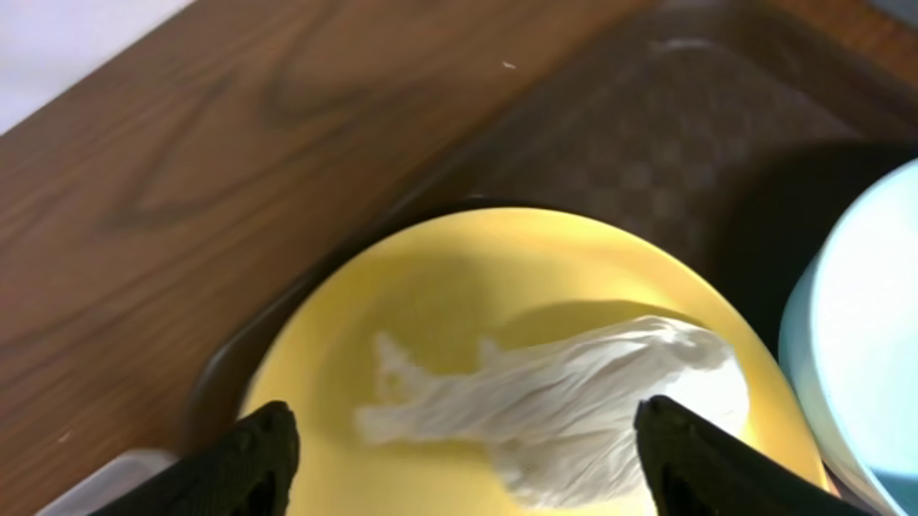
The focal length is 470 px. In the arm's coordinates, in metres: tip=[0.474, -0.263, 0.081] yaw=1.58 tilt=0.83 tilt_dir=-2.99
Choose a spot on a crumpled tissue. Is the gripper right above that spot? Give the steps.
Crumpled tissue: at (575, 402)
Going straight down, the gripper lands at: (485, 427)
Error right in the picture ≈ 0.028 m
Error up in the picture ≈ 0.007 m
Picture right, in the arm's axes = (cos(yaw), sin(yaw)) = (cos(1.58), sin(1.58)) = (-0.009, 1.000)
Picture up, in the arm's axes = (-sin(yaw), cos(yaw)) = (-1.000, -0.009)
Move = error right × picture right + error up × picture up = 0.028 × (-0.009, 1.000) + 0.007 × (-1.000, -0.009) = (-0.007, 0.028) m
Target = tip + move = (0.474, -0.263) + (-0.007, 0.028) = (0.467, -0.235) m
Distance to move = √((-0.007)² + 0.028²) = 0.029 m
Lined up (within 0.02 m)? 0.029 ≥ 0.02, so no
